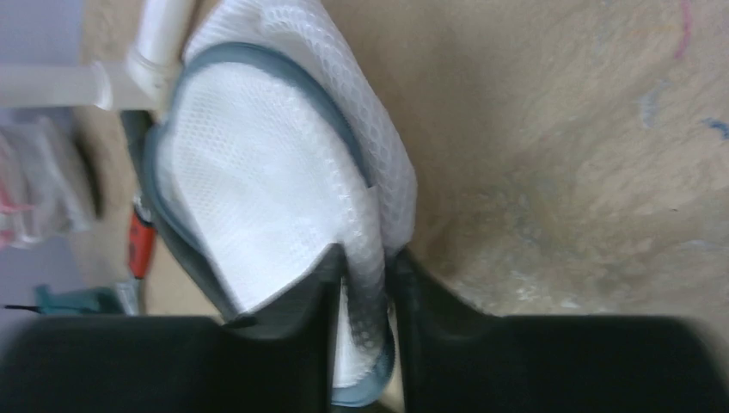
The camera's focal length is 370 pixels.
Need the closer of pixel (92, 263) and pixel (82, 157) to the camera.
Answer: pixel (82, 157)
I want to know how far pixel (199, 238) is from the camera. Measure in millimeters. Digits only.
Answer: 231
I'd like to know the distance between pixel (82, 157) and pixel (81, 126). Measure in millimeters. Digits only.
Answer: 49
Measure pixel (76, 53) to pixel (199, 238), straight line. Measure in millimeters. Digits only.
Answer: 392
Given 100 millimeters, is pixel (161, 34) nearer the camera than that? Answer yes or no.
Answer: No
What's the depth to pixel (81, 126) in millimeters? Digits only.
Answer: 488
